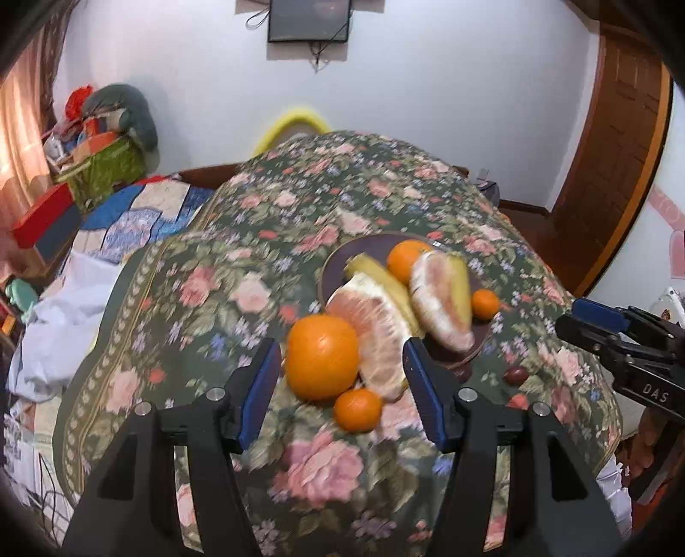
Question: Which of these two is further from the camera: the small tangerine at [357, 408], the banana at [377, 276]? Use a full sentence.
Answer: Given the small tangerine at [357, 408] and the banana at [377, 276], the farther one from the lens is the banana.

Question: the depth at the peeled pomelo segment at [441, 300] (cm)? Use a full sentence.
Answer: Looking through the camera, the peeled pomelo segment at [441, 300] is about 21.8 centimetres away.

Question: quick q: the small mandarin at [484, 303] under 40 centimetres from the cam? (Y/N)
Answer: Y.

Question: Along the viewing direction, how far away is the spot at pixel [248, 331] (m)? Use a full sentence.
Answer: The range from the camera to the spot at pixel [248, 331] is 0.231 metres.

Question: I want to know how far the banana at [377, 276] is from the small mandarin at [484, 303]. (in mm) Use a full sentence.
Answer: The Euclidean distance from the banana at [377, 276] to the small mandarin at [484, 303] measures 117 millimetres.

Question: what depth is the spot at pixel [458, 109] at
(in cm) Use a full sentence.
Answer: The z-distance from the camera to the spot at pixel [458, 109] is 126.3 centimetres.

